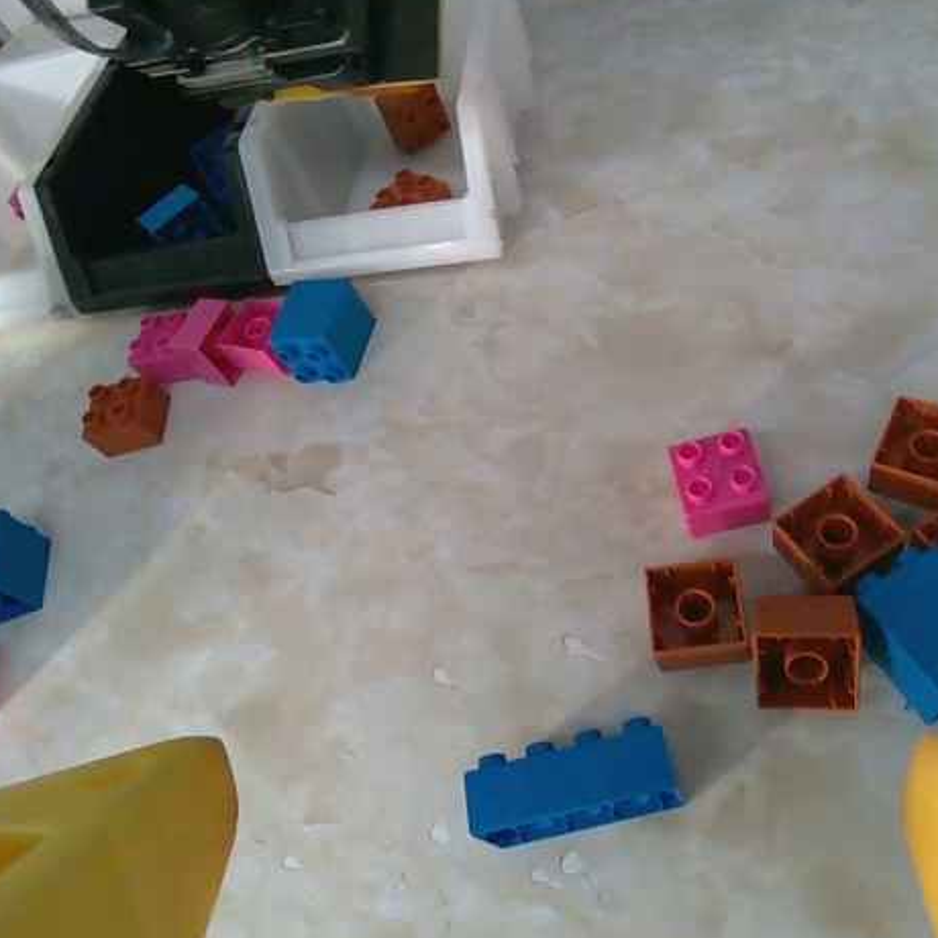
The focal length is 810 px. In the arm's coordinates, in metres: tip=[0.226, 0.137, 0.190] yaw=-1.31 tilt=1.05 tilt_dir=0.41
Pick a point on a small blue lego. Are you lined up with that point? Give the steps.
Small blue lego: pixel (182, 219)
Going straight down, the gripper lands at: (719, 910)
Offset right in the image ≈ -0.242 m
Offset up in the image ≈ 0.326 m
Image right, in the arm's axes = (cos(yaw), sin(yaw)) = (cos(-1.31), sin(-1.31)) = (0.258, -0.966)
Image up, in the arm's axes = (-sin(yaw), cos(yaw)) = (0.966, 0.258)
Move = offset right × image right + offset up × image up = -0.242 × (0.258, -0.966) + 0.326 × (0.966, 0.258) = (0.252, 0.318) m
Target = tip + move = (0.226, 0.137) + (0.252, 0.318) = (0.478, 0.455) m
Distance to move = √(0.252² + 0.318²) = 0.406 m
Lined up (within 0.02 m)? 0.406 ≥ 0.02, so no
